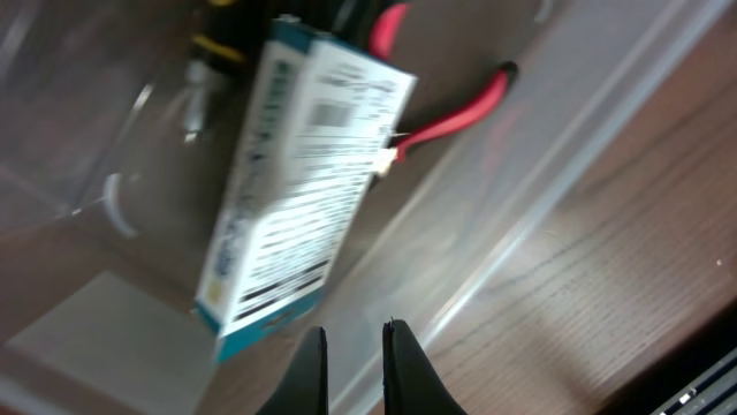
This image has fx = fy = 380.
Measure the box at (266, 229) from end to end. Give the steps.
Actual size ≈ 13.5 cm
Endpoints: (217, 341), (347, 45)
Apparent size = sqrt((347 - 217)^2 + (341 - 45)^2) = 323 px
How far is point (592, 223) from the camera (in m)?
0.247
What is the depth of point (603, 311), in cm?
26.6
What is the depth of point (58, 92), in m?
0.205
